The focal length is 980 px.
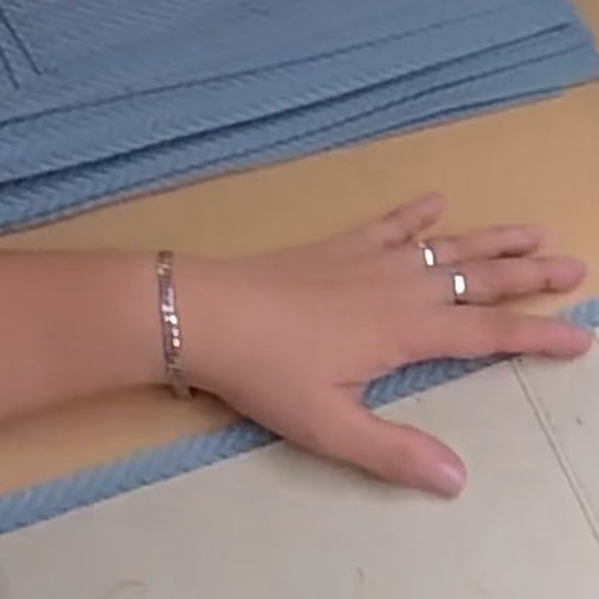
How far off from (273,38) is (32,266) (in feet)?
0.552

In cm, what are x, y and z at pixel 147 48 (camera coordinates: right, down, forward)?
(-7.1, -12.0, 47.2)

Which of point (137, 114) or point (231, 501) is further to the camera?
point (137, 114)

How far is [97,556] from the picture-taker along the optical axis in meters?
0.376

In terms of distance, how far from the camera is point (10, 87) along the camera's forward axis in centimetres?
46.2

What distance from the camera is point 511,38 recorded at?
48.3cm

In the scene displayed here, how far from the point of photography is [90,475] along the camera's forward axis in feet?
1.289

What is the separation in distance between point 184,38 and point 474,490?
0.254m

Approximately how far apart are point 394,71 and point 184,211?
0.122m

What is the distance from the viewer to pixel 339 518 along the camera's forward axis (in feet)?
1.241

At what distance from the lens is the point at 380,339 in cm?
38.1

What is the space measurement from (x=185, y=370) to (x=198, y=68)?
16.3 cm

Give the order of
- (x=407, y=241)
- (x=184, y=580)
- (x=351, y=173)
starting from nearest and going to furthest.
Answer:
1. (x=184, y=580)
2. (x=407, y=241)
3. (x=351, y=173)

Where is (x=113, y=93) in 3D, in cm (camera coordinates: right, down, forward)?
(-8.5, -9.6, 46.4)

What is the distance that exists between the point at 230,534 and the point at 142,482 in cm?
4.0

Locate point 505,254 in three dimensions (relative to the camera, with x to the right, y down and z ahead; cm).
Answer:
(8.9, -1.9, 41.6)

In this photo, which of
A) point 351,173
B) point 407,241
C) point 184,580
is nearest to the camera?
point 184,580

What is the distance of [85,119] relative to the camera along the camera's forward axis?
46.0cm

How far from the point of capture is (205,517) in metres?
0.383

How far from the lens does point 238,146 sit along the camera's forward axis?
46.7 centimetres

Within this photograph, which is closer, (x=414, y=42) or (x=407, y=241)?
(x=407, y=241)

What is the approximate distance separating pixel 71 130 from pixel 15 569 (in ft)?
0.622

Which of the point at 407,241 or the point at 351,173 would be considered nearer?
the point at 407,241
